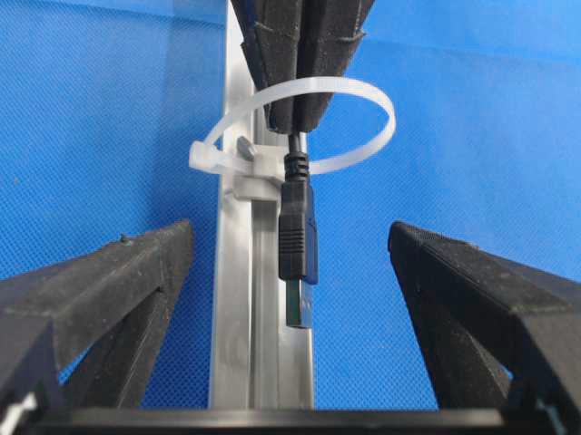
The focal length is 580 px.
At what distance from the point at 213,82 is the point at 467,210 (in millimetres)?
117

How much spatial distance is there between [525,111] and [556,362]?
21.3cm

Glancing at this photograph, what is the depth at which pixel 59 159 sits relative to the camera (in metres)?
0.214

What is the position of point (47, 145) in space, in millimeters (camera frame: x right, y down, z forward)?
(-87, -26, 216)

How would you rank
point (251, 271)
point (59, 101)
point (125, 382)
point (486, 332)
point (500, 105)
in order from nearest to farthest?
point (486, 332) → point (125, 382) → point (251, 271) → point (59, 101) → point (500, 105)

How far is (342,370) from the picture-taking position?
7.61 inches

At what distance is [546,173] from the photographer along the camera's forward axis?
0.248m

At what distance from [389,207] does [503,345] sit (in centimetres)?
13.9

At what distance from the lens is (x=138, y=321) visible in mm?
129

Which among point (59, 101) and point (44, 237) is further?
point (59, 101)

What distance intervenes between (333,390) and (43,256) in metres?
0.107

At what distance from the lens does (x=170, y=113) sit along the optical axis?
0.760 ft

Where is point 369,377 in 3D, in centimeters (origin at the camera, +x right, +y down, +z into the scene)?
(3.0, 5.5, 19.3)

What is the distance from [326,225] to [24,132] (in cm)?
11.9

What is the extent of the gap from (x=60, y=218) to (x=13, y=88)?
0.063 metres

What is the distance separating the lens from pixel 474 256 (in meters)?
0.115

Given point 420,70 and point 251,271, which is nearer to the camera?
point 251,271

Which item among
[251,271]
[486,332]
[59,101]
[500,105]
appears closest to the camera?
[486,332]

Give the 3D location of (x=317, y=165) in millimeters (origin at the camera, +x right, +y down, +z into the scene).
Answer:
(12, -16, 192)

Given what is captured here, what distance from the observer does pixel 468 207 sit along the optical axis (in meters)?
0.233

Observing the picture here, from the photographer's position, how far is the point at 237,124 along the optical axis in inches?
7.81

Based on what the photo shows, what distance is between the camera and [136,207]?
21.0 centimetres
